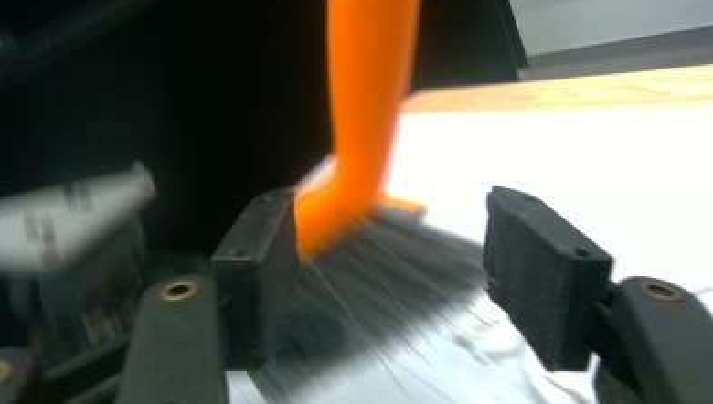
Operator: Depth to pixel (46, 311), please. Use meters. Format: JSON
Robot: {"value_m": 0.16}
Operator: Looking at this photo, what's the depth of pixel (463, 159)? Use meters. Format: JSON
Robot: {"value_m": 0.42}
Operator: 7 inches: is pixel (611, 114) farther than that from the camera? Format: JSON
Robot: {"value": true}
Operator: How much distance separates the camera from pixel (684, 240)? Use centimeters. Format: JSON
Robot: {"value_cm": 25}
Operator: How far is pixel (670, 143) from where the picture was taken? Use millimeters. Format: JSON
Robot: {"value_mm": 307}
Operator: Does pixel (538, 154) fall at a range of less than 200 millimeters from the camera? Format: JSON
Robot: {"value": false}
